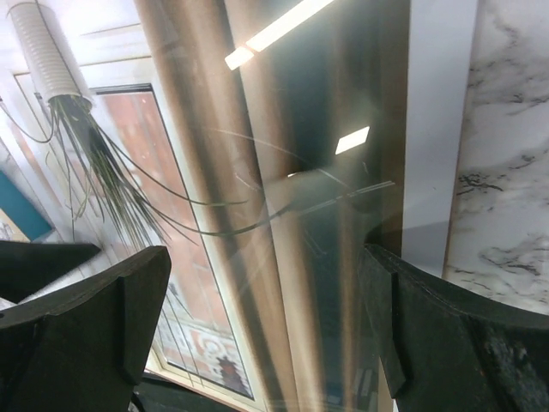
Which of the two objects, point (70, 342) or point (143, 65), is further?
point (143, 65)

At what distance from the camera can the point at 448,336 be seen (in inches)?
2.90

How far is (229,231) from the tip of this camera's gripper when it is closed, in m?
0.047

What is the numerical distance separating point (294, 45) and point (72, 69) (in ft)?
0.426

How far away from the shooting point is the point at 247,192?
16.9 cm

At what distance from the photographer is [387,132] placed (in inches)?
4.86

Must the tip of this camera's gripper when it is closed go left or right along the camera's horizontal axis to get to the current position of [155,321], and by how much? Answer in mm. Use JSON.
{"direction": "left", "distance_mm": 42}

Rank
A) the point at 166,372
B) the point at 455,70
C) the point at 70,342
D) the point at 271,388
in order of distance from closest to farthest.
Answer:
the point at 70,342
the point at 455,70
the point at 271,388
the point at 166,372

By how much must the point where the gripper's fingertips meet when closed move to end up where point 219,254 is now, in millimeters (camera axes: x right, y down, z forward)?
(-29, 9, 57)

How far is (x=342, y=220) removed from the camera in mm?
152

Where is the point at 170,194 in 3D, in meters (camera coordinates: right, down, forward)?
(-0.062, -0.008, 0.197)

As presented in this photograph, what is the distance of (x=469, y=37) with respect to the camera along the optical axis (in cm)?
9.9

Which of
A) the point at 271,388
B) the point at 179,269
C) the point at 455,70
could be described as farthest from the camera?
the point at 271,388

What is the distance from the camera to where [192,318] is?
0.265 meters

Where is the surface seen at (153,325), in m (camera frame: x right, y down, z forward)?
(-0.048, 0.045, 0.129)

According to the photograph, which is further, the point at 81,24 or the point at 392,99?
the point at 81,24

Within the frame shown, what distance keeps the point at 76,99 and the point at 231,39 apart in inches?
4.44

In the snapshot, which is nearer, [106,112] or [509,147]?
[509,147]

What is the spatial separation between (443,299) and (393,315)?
0.090ft

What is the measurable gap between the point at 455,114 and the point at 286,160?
0.223 feet

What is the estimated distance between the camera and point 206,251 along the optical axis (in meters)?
0.210

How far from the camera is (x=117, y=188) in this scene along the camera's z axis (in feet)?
0.715

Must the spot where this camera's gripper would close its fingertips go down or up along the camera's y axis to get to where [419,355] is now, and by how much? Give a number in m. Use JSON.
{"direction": "down", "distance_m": 0.020}

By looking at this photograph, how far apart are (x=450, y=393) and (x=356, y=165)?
0.085 meters

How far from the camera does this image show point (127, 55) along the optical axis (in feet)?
0.517

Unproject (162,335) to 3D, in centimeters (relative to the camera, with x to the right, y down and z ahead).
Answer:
(-10.5, 11.6, 30.6)

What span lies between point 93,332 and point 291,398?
21.7 centimetres
